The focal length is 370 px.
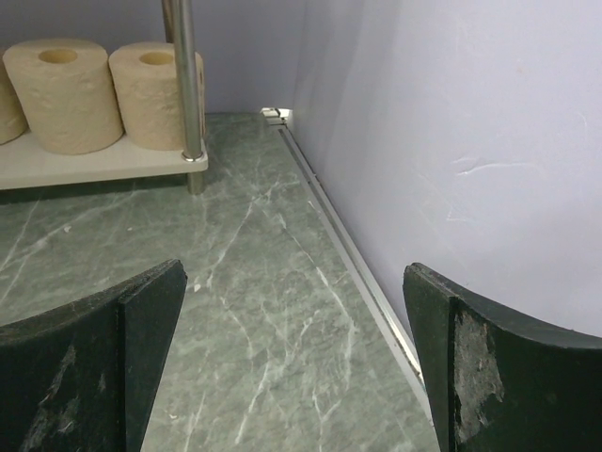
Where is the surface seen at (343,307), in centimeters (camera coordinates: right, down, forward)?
(4.4, 10.5, 46.1)

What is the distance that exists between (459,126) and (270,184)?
1.056 ft

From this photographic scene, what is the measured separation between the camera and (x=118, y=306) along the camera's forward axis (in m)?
0.10

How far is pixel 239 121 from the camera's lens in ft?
2.37

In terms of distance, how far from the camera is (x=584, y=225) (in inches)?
10.54

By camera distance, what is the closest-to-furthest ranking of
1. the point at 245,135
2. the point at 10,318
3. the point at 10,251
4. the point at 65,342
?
the point at 65,342 → the point at 10,318 → the point at 10,251 → the point at 245,135

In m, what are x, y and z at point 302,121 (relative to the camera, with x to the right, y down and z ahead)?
(-0.011, -0.204, 0.737)

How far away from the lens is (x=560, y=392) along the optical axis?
2.22 inches

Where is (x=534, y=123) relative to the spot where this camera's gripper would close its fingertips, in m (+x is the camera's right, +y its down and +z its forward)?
(0.184, -0.096, 0.142)

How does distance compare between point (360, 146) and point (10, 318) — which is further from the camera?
point (360, 146)

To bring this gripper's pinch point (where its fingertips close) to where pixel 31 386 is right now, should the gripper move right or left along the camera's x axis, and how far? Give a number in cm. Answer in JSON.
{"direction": "left", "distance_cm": 4.9}

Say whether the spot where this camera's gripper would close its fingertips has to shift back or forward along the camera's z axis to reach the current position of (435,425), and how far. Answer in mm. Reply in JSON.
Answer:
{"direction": "back", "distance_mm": 37}

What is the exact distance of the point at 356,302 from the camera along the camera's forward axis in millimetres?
469

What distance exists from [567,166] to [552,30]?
100 millimetres

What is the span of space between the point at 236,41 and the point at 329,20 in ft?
0.61

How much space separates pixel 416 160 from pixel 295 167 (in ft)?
0.86

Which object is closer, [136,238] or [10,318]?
[10,318]

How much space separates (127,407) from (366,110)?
0.48m

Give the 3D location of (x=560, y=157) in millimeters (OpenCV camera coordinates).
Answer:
(191, -50, 277)

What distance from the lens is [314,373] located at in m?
0.40

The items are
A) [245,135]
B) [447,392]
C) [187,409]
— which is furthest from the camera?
[245,135]

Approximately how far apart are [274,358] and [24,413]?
352 millimetres

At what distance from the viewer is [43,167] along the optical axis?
45.9 cm

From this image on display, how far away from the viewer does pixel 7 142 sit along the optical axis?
478 millimetres

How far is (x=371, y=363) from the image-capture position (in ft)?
1.36

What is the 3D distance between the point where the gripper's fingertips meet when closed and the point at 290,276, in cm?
33.6

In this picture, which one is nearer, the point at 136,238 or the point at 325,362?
the point at 325,362
